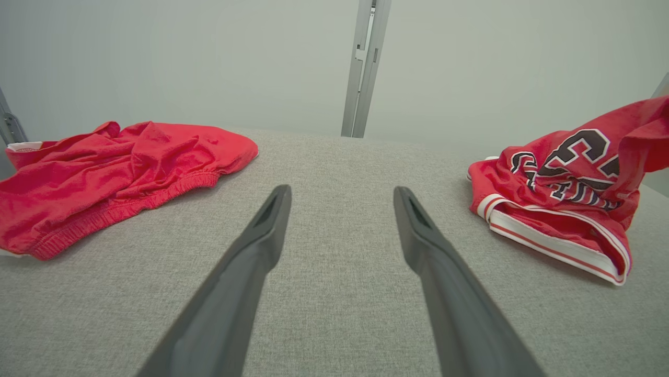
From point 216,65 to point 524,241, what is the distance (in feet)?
2.509

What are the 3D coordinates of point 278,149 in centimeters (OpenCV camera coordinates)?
(-8.5, -4.8, 39.0)

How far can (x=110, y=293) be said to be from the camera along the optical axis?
0.597 ft

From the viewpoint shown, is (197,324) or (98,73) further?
(98,73)

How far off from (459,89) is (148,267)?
0.830 meters

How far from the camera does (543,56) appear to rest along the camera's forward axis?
2.342ft

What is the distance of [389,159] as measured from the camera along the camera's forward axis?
16.03 inches

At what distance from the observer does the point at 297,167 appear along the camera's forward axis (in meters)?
0.347

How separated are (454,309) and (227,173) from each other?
11.34 inches

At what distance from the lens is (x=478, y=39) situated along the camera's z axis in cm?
68.2

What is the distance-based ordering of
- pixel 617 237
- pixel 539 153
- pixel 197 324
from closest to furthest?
pixel 197 324 < pixel 617 237 < pixel 539 153

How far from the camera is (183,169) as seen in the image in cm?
29.5

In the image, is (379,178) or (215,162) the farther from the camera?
(379,178)

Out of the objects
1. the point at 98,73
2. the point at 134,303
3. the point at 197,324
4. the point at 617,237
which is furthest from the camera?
the point at 98,73

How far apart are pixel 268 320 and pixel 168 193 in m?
0.170

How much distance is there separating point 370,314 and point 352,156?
24.9 centimetres

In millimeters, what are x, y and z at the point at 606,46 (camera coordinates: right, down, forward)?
(806, -399, 706)

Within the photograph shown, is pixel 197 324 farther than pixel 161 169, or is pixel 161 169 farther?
pixel 161 169

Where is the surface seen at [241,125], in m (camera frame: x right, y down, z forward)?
(-0.282, -0.167, 0.771)

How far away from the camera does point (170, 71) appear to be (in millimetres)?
682

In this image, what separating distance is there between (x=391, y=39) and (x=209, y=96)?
52.6 cm

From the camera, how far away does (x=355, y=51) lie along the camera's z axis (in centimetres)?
68.3

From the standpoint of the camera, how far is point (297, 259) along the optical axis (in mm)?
225
